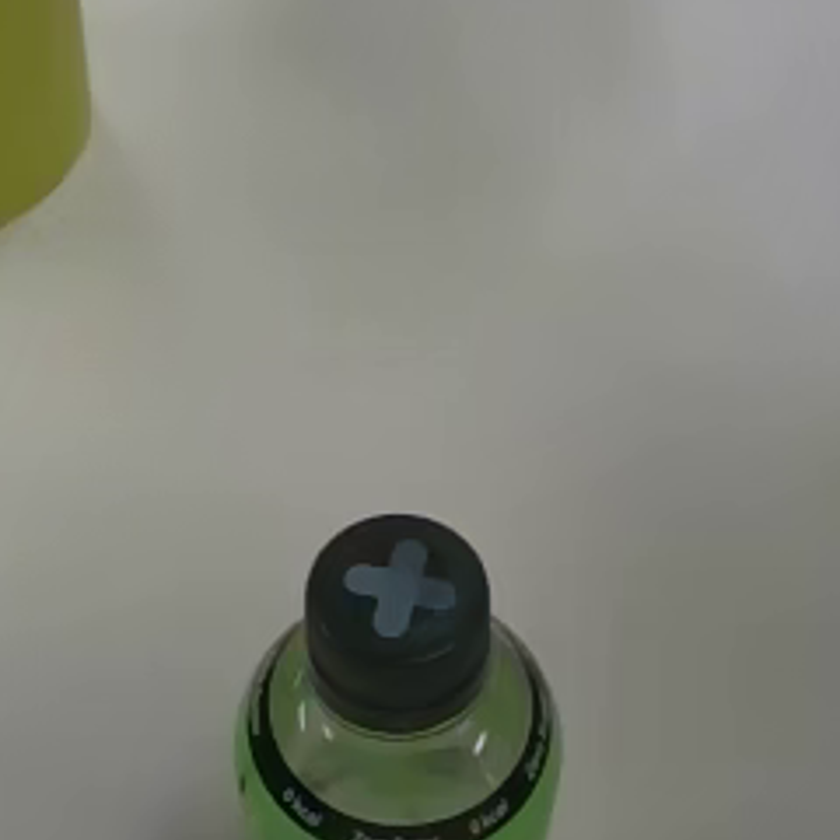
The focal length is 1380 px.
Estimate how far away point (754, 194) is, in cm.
57.5
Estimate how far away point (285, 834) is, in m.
0.250
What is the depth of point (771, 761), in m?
0.427
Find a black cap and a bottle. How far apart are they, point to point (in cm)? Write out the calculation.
Black cap: pixel (383, 621), depth ≈ 21.7 cm
Bottle: pixel (400, 785), depth ≈ 23.8 cm
Offset in the image plane ≈ 3.0 cm
Depth offset = 23.8 − 21.7 = 2.1 cm
Total distance = √(offset in the image plane² + depth offset²) = √(3.0² + 2.1²) = 3.7 cm
